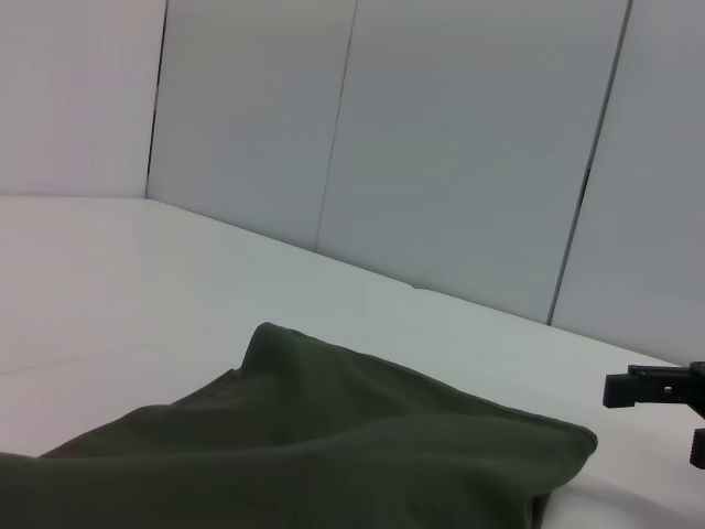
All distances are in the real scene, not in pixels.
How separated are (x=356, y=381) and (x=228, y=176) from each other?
67.7 centimetres

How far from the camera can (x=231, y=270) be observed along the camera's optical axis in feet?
2.779

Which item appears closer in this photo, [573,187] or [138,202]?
[573,187]

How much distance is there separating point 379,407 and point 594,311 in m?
0.433

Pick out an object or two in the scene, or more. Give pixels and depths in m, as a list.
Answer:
- shirt (332, 440): 0.421 m

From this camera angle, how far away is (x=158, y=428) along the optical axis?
1.349 feet

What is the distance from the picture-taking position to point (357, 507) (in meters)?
0.361

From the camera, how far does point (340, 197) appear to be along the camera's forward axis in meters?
1.024

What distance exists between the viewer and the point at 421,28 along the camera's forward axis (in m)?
0.926

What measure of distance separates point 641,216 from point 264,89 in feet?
1.964

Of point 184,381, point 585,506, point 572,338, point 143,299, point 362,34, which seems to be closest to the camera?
point 585,506

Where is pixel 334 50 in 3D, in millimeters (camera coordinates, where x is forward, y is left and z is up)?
(1005, 16, 327)

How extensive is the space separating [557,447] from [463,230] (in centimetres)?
47.8

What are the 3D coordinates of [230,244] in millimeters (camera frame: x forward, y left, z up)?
(1000, 170, 37)

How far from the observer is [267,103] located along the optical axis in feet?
3.536

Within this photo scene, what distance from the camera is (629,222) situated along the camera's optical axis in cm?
79.6

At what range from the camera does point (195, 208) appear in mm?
1180

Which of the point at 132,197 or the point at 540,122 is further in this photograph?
the point at 132,197
